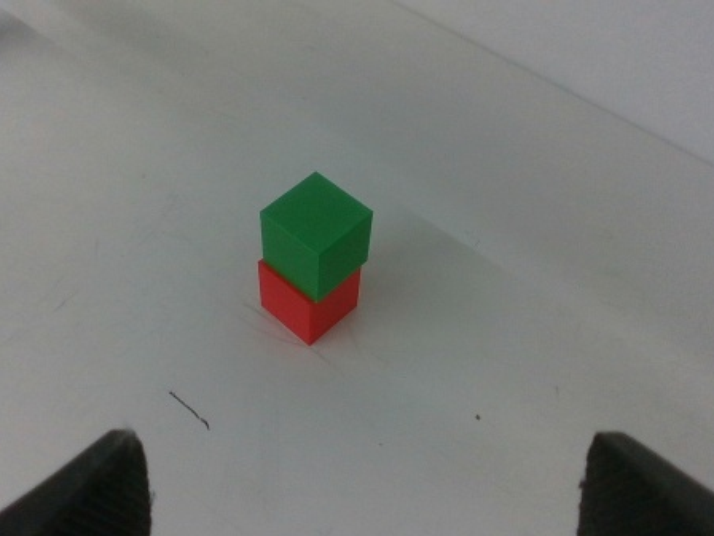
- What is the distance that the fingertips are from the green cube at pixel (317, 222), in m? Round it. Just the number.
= 0.32
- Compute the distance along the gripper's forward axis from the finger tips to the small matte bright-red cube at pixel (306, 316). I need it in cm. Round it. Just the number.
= 35
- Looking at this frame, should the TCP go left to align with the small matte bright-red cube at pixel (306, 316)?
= yes
